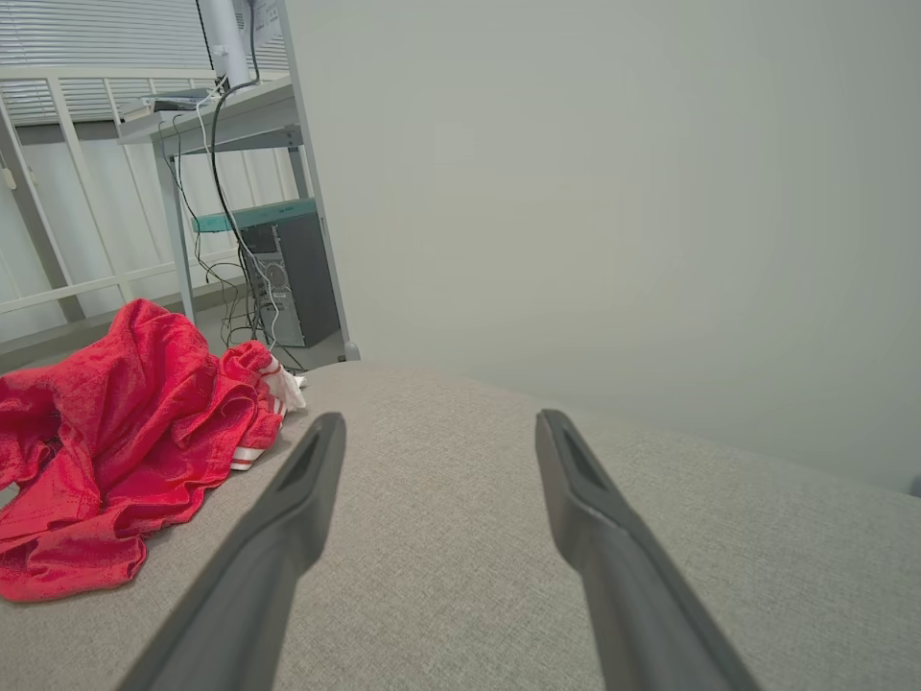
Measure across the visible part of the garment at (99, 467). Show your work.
Actual span: about 14.7 cm
Edge pixels: (9, 373), (157, 529)
Apparent span = sqrt((157 - 9)^2 + (529 - 373)^2) = 215 px
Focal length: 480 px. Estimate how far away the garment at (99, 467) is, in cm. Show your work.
Distance = focal length * actual span / apparent span = 480 * 14.7 / 215 = 32.8 cm
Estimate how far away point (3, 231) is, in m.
1.773
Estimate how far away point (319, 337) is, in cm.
180.4
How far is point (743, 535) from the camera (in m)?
0.263
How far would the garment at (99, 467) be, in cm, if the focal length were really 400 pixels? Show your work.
Distance = focal length * actual span / apparent span = 400 * 14.7 / 215 = 27.3 cm
